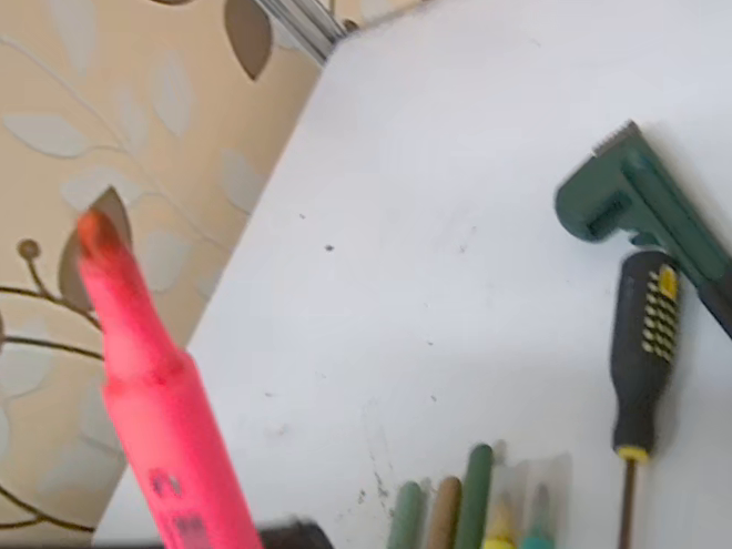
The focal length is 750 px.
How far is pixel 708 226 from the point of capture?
1.089 feet

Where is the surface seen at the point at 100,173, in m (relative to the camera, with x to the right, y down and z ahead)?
(-0.233, -0.082, 0.737)

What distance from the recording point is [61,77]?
2.366ft

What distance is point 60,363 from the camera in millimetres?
704

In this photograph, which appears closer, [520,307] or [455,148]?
[520,307]

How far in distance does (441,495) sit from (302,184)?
0.392 m

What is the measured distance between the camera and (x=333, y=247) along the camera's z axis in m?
0.601

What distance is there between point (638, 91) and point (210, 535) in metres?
0.392

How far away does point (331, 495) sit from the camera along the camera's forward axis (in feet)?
1.459

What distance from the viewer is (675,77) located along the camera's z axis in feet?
1.385

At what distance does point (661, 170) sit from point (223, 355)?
392 millimetres

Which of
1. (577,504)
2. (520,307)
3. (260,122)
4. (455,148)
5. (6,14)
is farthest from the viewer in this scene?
(260,122)

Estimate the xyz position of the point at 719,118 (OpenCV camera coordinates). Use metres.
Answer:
(0.189, -0.077, 0.382)

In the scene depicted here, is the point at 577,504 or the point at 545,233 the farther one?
the point at 545,233

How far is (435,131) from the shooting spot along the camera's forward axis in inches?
23.09

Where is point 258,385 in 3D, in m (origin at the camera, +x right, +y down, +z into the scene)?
(-0.075, 0.080, 0.572)

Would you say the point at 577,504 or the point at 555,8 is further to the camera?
the point at 555,8

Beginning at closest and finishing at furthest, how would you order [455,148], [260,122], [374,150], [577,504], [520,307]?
[577,504]
[520,307]
[455,148]
[374,150]
[260,122]

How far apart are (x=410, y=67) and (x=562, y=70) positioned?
0.190 m

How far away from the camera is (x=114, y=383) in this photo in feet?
0.397

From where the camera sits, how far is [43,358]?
69.7 centimetres

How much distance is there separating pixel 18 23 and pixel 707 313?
61.9cm

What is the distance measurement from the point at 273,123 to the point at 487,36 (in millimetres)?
311
